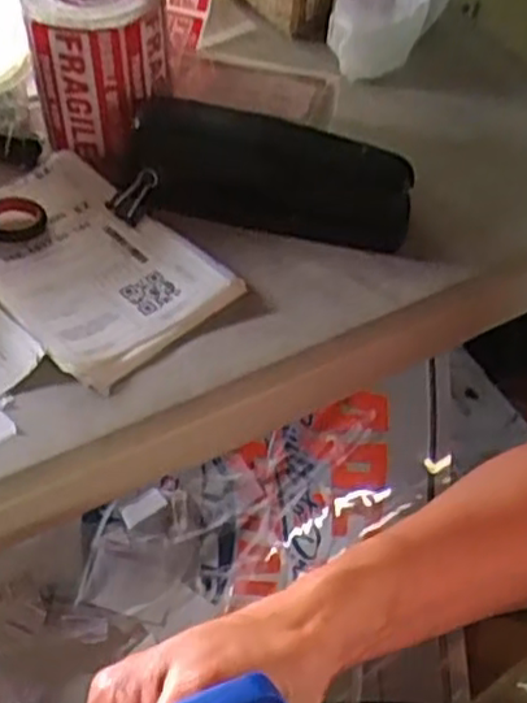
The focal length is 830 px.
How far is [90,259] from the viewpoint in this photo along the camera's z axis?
17.93 inches

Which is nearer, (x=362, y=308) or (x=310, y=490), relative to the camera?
(x=362, y=308)

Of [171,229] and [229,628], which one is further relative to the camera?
[171,229]

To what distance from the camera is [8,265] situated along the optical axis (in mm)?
445

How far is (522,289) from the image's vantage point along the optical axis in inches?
19.16

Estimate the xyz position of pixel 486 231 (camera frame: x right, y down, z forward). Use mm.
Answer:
(126, -65, 491)

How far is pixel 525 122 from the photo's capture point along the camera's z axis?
1.885 feet

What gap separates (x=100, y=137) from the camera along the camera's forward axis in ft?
1.675

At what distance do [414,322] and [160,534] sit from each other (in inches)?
10.97

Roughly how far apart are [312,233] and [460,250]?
82 mm

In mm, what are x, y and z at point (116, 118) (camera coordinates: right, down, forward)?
(-85, -130, 506)

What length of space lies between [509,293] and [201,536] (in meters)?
0.285

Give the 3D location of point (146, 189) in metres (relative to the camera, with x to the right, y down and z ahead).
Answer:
(-0.065, -0.087, 0.481)

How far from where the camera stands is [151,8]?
1.601 feet

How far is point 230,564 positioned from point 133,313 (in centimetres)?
24.9

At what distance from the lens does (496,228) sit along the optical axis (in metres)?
0.495

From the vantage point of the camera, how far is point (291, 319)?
1.430ft

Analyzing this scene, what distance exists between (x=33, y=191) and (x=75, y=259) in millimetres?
68

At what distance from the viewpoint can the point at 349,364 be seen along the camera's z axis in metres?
0.431

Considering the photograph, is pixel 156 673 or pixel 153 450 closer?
pixel 156 673

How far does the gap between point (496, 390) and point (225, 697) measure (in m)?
1.045

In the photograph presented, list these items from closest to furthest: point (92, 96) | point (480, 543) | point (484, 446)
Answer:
point (480, 543), point (92, 96), point (484, 446)

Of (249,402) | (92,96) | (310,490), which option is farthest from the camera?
(310,490)
